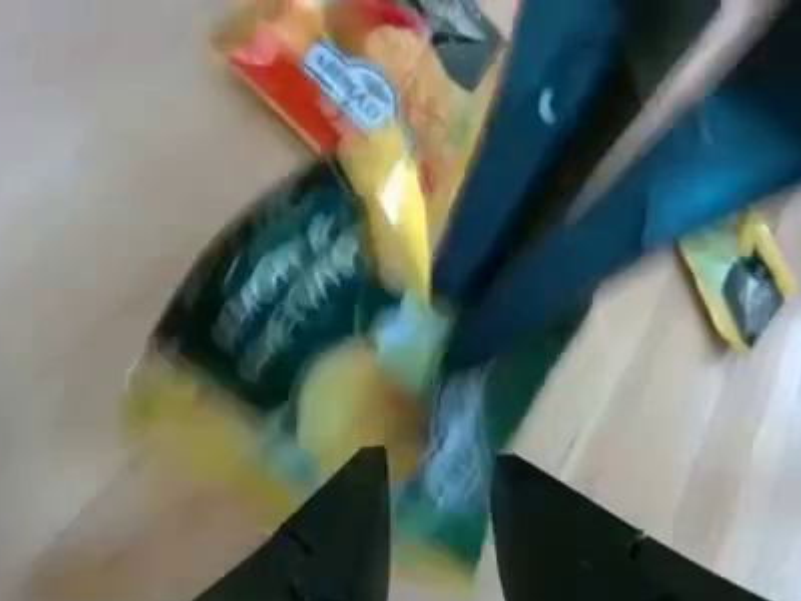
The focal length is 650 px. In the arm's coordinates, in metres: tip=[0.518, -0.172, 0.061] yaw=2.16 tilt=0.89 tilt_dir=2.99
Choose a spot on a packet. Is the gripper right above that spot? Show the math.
Packet: pixel (441, 471)
Where the gripper would land: (449, 479)
Gap right in the image ≈ -0.001 m
Gap up in the image ≈ 0.002 m
Image right, in the arm's axes = (cos(yaw), sin(yaw)) = (cos(2.16), sin(2.16)) = (-0.556, 0.831)
Image up, in the arm's axes = (-sin(yaw), cos(yaw)) = (-0.831, -0.556)
Move = gap right · image right + gap up · image up = -0.001 · (-0.556, 0.831) + 0.002 · (-0.831, -0.556) = (-0.001, -0.002) m
New position = tip + move = (0.518, -0.172) + (-0.001, -0.002) = (0.517, -0.174) m
Length of the move = √((-0.001)² + (-0.002)²) = 0.002 m
Lined up (within 0.02 m)? 0.002 < 0.02, so yes
